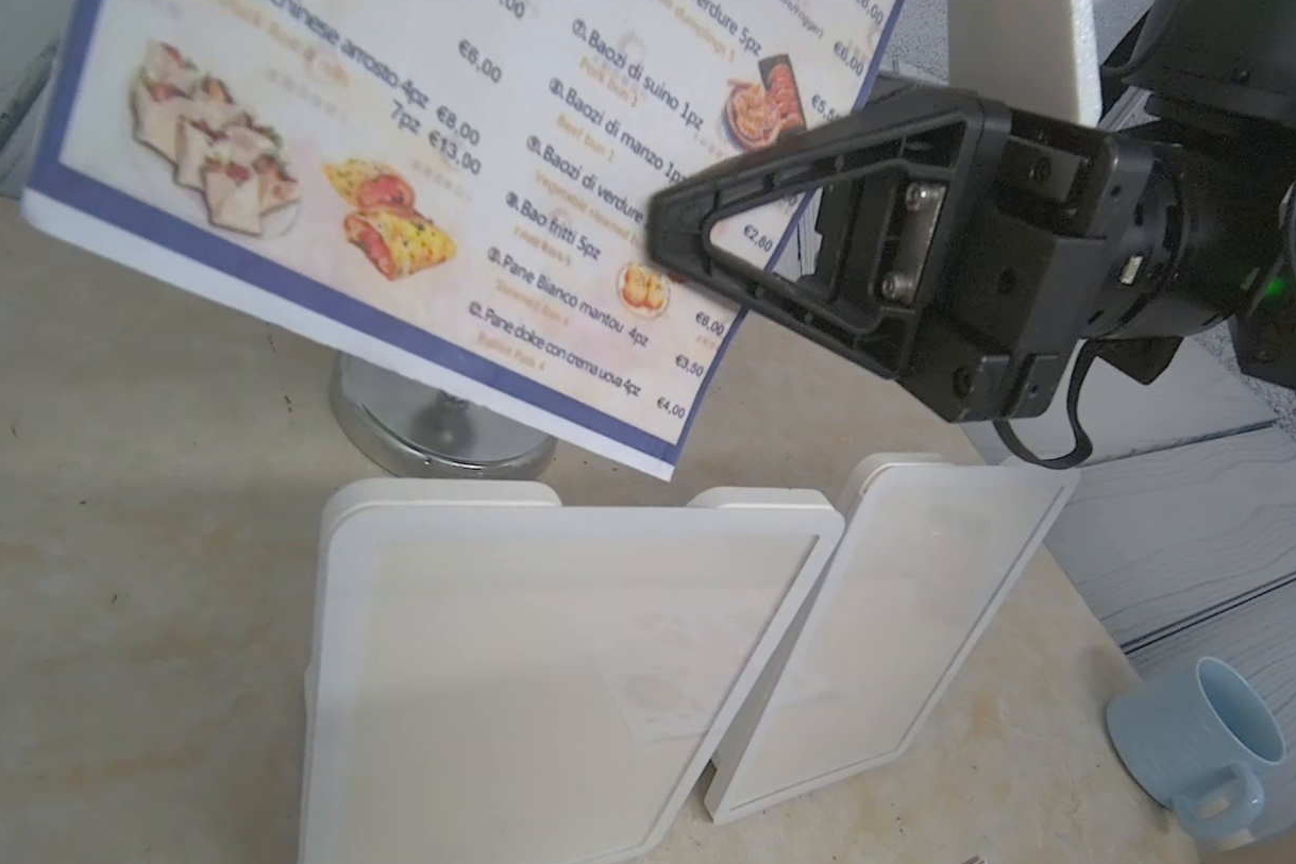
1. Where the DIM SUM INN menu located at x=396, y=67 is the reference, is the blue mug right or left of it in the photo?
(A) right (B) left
A
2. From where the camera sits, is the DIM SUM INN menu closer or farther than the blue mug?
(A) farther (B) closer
B
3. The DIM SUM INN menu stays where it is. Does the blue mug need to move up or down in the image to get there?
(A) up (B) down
A
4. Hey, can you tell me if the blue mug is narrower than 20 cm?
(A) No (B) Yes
B
